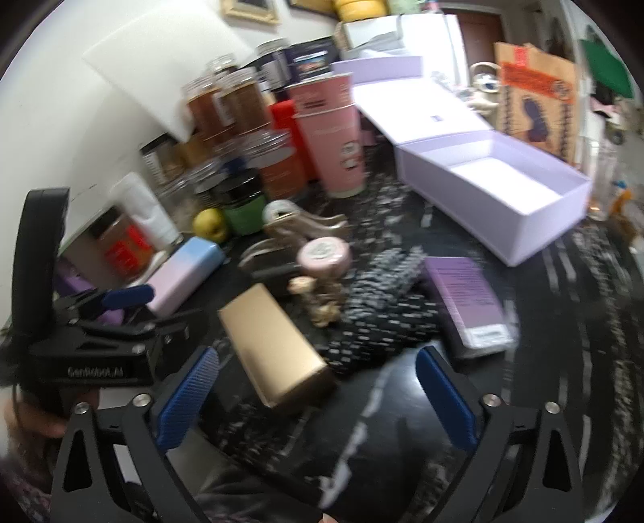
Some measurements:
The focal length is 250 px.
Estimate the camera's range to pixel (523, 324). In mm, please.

Its depth is about 148 millimeters.

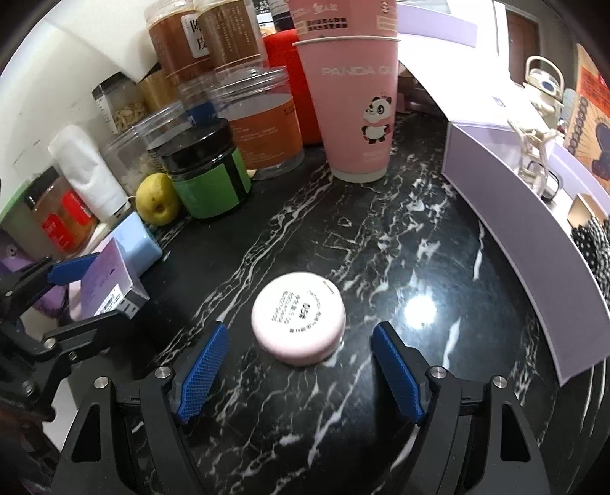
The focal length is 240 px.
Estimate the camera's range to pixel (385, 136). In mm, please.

Its depth is about 168 millimeters.

